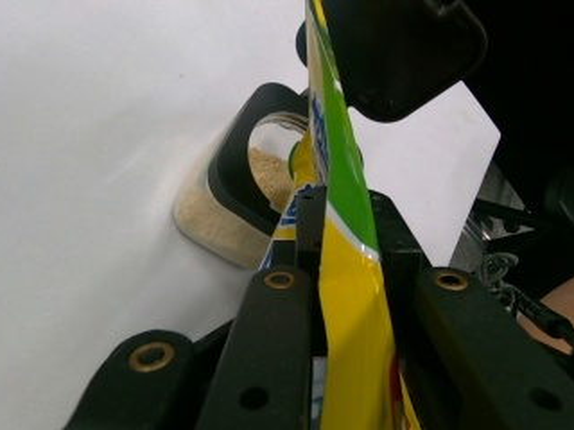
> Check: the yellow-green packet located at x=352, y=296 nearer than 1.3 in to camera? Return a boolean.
False
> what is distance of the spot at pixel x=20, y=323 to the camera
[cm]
19.1 cm
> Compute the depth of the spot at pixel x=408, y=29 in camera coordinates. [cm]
17.4 cm
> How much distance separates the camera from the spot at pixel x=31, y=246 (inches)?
7.9 in
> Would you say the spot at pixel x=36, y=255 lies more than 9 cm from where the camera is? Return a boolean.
True
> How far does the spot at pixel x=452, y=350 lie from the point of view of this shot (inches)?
2.4 in
